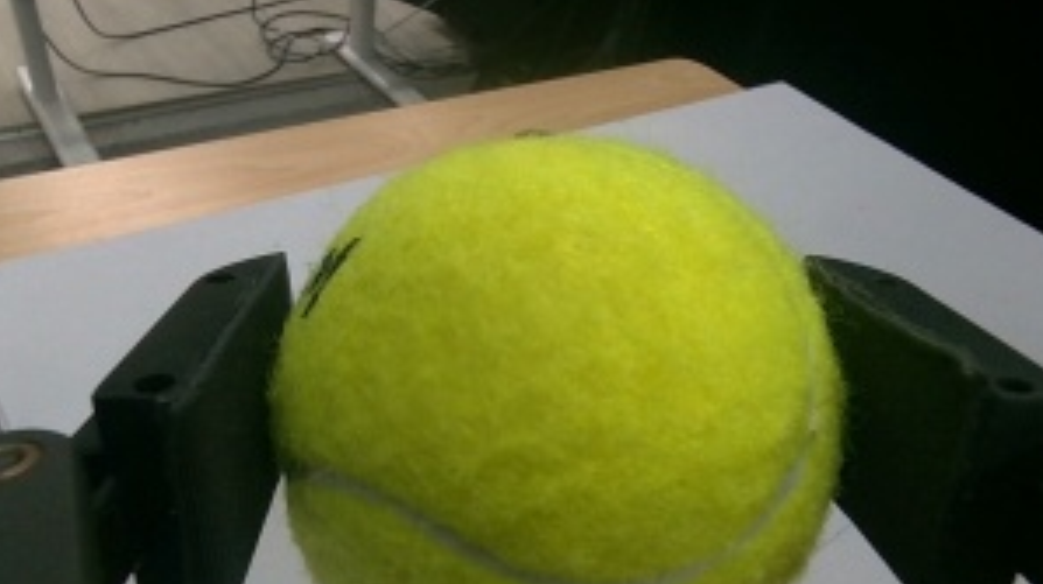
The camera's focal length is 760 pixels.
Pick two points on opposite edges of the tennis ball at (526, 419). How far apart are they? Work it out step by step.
Physical size ≈ 6.7 cm
Edge pixels: (274, 419), (838, 419)
Size in the image = 838 - 274 = 564 px
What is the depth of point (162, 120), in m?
1.70
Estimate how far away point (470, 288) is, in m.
0.08
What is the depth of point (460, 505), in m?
0.08
